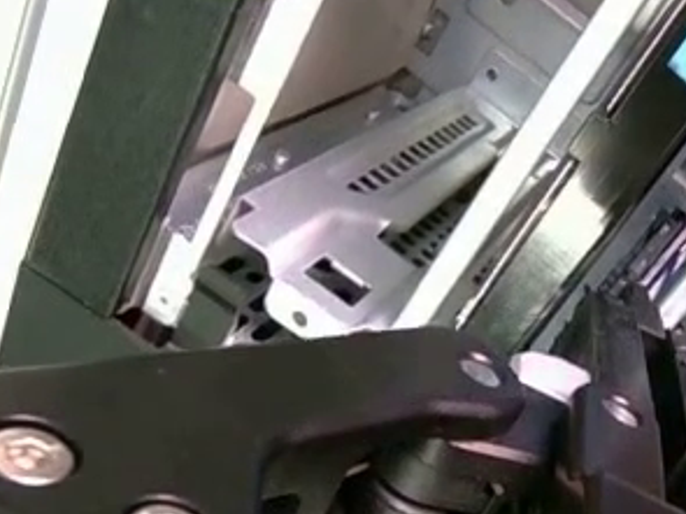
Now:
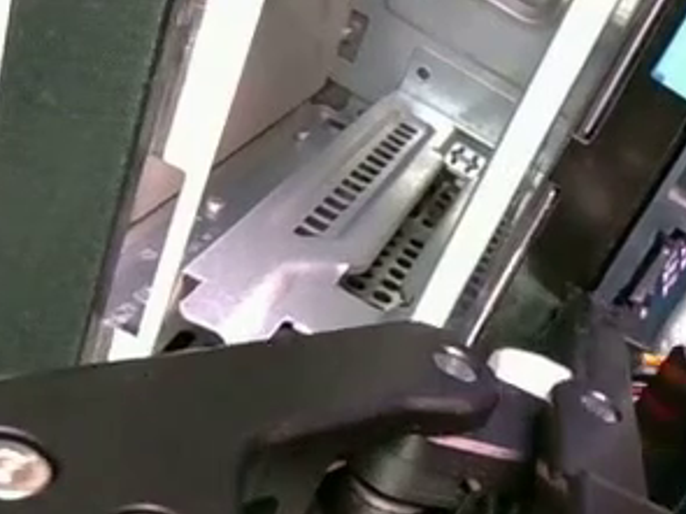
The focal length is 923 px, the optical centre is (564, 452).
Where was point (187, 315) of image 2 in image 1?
[238, 233]
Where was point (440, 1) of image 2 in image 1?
[516, 10]
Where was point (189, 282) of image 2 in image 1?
[244, 207]
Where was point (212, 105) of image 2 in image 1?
[286, 42]
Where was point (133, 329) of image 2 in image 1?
[189, 235]
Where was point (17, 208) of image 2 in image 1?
[107, 109]
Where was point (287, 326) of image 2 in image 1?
[324, 270]
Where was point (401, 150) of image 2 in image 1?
[459, 137]
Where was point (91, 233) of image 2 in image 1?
[166, 139]
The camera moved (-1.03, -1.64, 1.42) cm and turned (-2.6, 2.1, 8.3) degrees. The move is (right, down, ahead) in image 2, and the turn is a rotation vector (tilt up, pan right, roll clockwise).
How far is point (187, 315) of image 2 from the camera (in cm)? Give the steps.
Same point in image 1: (238, 233)
Lens distortion: small
Without the rotation = (238, 233) rotated by (2.6, -2.1, -8.3) degrees = (164, 238)
Disparity in y = 238 - 315 = -77 px
Pixels from centre = 238 - 452 = -214 px
Depth = (focal length * move down - pixels from centre * move ahead) / disparity = (923 * (-1.64) - (-214) * 1.42) / (-77) = (-1513.72 - (-303.88)) / (-77) = -1209.84 / (-77) = 15.7 cm
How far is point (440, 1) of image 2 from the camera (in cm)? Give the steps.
Same point in image 1: (516, 10)
Lens distortion: small
Without the rotation = (516, 10) rotated by (2.6, -2.1, -8.3) degrees = (412, -30)
Disparity in y = -30 - 1 = -31 px
Pixels from centre = -30 - 452 = -482 px
Depth = (focal length * move down - pixels from centre * move ahead) / disparity = (923 * (-1.64) - (-482) * 1.42) / (-31) = (-1513.72 - (-684.44)) / (-31) = -829.28 / (-31) = 26.8 cm
